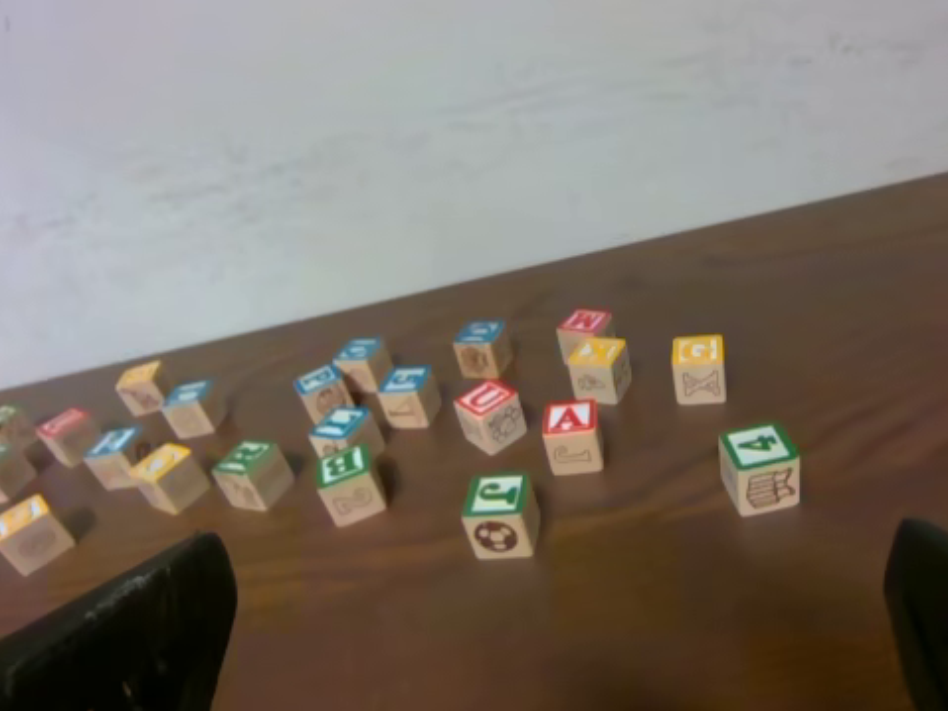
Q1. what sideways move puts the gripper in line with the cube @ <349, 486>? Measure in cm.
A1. 11.1 centimetres to the left

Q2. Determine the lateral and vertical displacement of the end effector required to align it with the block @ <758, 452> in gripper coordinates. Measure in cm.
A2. 9.9 centimetres to the right, 9.8 centimetres down

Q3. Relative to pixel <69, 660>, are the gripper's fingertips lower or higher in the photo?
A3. higher

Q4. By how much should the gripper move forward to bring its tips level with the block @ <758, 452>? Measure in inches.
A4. 7.3 inches

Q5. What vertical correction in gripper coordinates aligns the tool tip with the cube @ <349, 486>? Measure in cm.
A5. 14.2 centimetres down

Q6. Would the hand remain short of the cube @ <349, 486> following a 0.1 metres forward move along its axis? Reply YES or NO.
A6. YES

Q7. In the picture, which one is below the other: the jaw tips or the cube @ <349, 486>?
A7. the jaw tips

